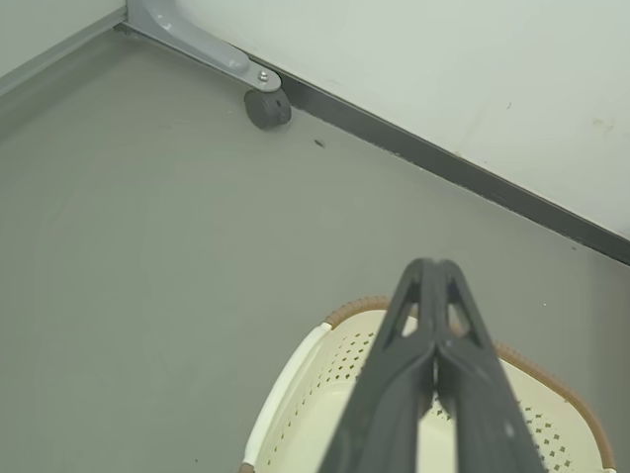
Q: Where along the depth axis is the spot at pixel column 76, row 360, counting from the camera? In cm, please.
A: 50.5 cm
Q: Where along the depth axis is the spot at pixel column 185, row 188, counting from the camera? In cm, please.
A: 65.9 cm
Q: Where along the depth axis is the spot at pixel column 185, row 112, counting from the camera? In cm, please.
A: 73.7 cm
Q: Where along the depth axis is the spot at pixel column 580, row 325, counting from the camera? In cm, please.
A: 67.9 cm
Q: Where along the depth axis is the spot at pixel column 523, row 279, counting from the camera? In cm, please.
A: 70.6 cm
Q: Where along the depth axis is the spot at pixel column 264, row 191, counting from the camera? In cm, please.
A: 68.8 cm
